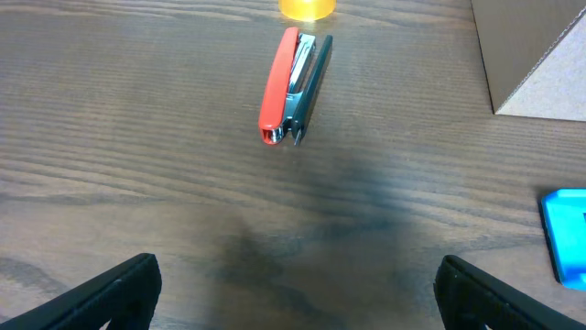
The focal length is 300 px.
[request] ok so the spot at (340, 32) and the spot at (315, 204), which one is further away from the camera in this shot
A) the spot at (315, 204) B) the spot at (340, 32)
[reply] B
[request] Which is at a greater distance from the camera, the spot at (158, 75) or the spot at (220, 173)?
A) the spot at (158, 75) B) the spot at (220, 173)
[reply] A
[request] Along the viewing direction, how far away is the spot at (221, 28)?
A) 14.0 cm B) 3.7 cm C) 7.2 cm D) 27.1 cm
[reply] D
[request] How far back from the lens is the spot at (516, 200)?
A) 9.5 cm B) 18.3 cm C) 34.9 cm
[reply] B
[request] dist the spot at (245, 178) to the spot at (221, 28)?
A) 15.6 cm B) 25.2 cm
[reply] A
[request] Does the gap between the lens and the spot at (245, 178) exceed 11 cm?
A) Yes B) No
[reply] A
[request] What's the 3D distance the spot at (340, 32) to the spot at (315, 204)?
A) 9.6 cm B) 27.1 cm C) 16.2 cm
[reply] C
[request] How much distance lies between the spot at (220, 173) and the spot at (158, 75), point to point?
A) 5.2 cm B) 11.3 cm
[reply] B
